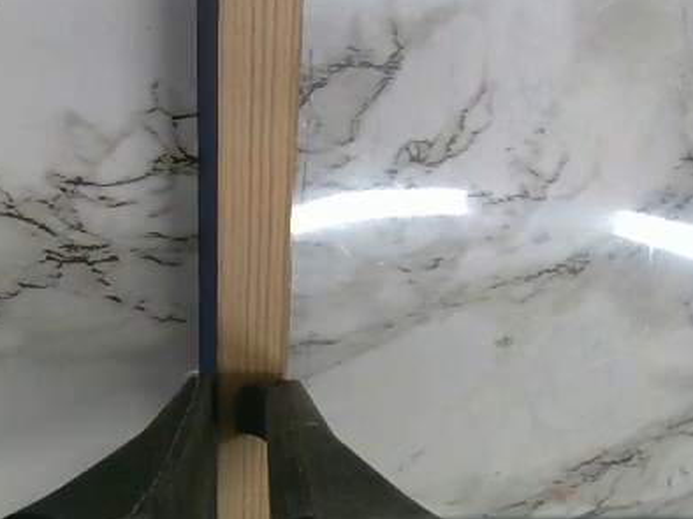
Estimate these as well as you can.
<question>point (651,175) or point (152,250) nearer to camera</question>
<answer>Point (152,250)</answer>
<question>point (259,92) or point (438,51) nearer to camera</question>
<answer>Point (259,92)</answer>
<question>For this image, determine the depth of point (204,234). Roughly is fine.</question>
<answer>144 mm</answer>
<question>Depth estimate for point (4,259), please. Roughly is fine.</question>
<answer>135 mm</answer>
